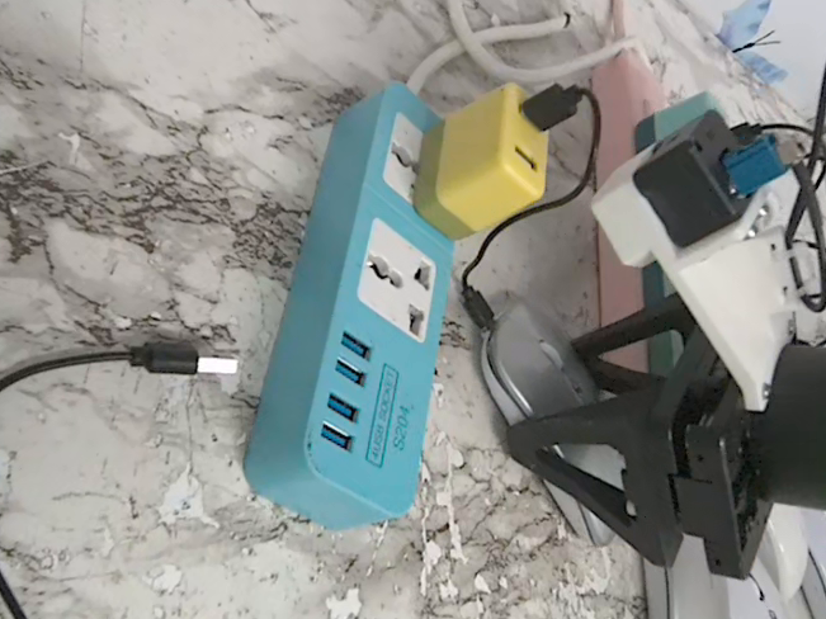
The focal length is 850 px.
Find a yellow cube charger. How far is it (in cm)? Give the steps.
Pixel: (491, 155)
Opposite edges: (414, 200), (542, 132)
Apparent size = √((542 − 414)² + (200 − 132)²) = 145 px
Actual size ≈ 5.3 cm
Distance = focal length × actual size / apparent size = 850 × 5.3 / 145 = 31.1 cm
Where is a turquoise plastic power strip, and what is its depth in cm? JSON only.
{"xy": [352, 376], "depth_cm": 28.5}
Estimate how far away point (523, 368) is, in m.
0.383
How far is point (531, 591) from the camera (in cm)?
36.3
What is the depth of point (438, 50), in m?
0.409
